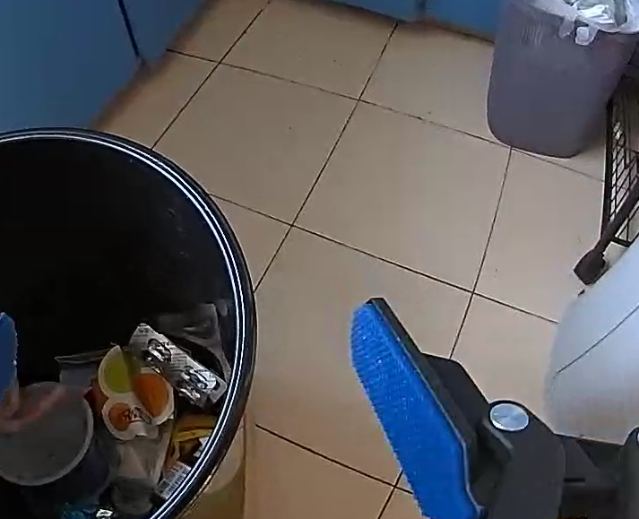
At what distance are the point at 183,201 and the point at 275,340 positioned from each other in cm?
53.4

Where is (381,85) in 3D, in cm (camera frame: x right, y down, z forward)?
(12.5, -32.0, 100.4)

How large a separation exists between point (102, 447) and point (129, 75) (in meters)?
0.788

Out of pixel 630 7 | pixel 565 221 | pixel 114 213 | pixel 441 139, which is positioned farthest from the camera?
pixel 441 139

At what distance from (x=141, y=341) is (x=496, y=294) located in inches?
22.17

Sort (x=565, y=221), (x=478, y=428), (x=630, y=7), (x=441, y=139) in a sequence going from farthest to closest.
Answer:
(x=441, y=139) → (x=565, y=221) → (x=630, y=7) → (x=478, y=428)

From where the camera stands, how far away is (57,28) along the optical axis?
2.359 feet

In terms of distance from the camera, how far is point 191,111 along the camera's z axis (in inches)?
37.98

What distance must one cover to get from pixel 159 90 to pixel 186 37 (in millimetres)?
169

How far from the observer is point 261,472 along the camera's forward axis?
658 millimetres

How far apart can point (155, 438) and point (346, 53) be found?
0.881 meters

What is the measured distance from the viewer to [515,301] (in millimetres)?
782

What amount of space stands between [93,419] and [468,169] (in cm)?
72.6

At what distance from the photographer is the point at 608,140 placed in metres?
0.797

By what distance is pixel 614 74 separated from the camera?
0.734 m

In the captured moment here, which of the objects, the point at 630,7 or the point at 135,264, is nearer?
the point at 135,264

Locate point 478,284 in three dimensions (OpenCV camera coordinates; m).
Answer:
(0.236, 0.042, 0.796)

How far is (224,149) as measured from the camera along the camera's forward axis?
3.020ft

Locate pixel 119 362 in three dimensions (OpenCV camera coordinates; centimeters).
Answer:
(-14.2, 7.9, 38.2)

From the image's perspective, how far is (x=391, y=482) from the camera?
2.155 feet

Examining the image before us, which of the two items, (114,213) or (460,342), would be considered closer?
(114,213)

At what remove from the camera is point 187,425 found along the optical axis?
387mm

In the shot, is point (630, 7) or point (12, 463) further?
point (630, 7)
